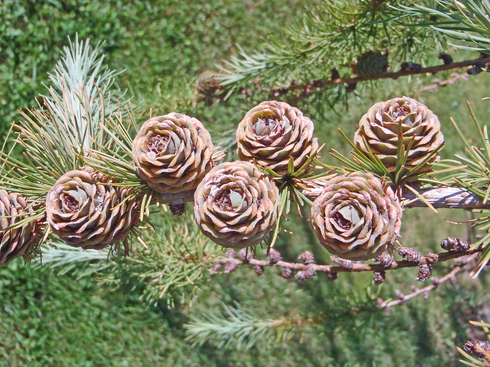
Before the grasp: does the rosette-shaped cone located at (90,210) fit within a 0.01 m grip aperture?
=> no
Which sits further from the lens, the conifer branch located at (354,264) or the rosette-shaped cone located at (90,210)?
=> the conifer branch
